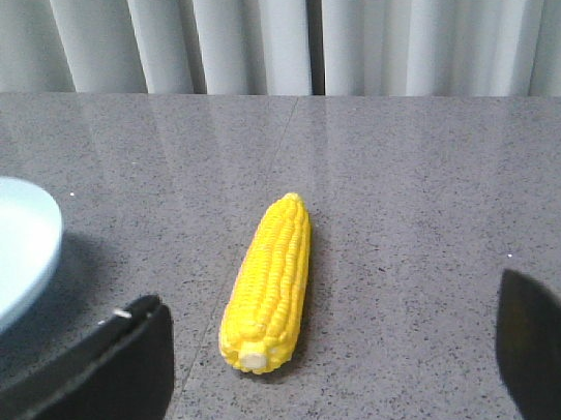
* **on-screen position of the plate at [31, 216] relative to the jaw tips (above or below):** above
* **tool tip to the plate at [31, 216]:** 0.394 meters
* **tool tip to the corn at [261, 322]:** 0.199 meters
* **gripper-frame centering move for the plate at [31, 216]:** left: 0.249 meters and down: 0.099 meters
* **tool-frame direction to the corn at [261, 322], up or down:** down
